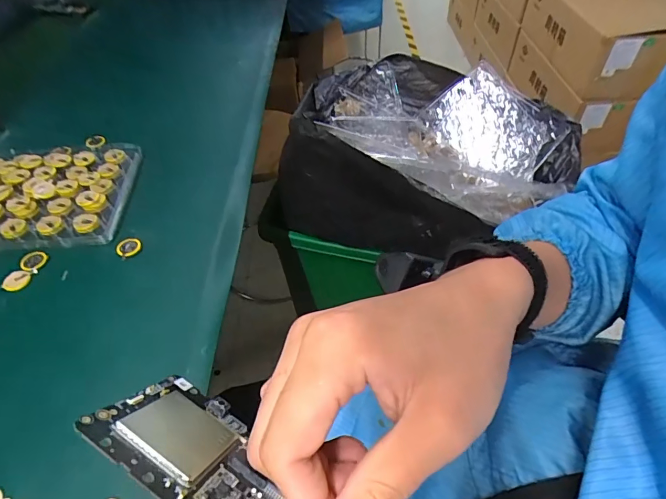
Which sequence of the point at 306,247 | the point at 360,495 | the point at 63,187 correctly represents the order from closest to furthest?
the point at 360,495, the point at 63,187, the point at 306,247

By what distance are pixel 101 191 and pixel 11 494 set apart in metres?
0.248

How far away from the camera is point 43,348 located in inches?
11.19

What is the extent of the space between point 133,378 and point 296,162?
29.5cm

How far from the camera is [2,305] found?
0.314 metres

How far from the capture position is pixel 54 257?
0.342m

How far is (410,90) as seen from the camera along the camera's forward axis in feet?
2.425

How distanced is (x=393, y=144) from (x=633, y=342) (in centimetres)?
48.0

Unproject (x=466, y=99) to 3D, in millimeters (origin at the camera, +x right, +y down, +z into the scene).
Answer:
(236, -266, 707)

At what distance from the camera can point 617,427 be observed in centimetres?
24.9

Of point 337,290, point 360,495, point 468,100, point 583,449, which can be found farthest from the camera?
point 468,100

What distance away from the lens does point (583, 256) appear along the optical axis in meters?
0.275

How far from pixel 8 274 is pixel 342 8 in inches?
77.31

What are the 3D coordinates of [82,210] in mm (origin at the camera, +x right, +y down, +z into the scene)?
(-227, -35, 362)

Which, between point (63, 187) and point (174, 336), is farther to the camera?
point (63, 187)

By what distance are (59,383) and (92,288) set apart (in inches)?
3.19

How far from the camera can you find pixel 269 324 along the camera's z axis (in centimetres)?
113.8

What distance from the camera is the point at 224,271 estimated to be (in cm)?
34.2

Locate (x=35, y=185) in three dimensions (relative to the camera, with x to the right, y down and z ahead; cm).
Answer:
(-28.2, -6.0, 37.8)

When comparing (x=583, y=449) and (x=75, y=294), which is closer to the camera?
(x=583, y=449)

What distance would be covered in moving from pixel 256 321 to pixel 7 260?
2.695ft

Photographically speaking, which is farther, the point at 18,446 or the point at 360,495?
the point at 18,446

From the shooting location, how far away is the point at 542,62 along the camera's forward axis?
1671 mm
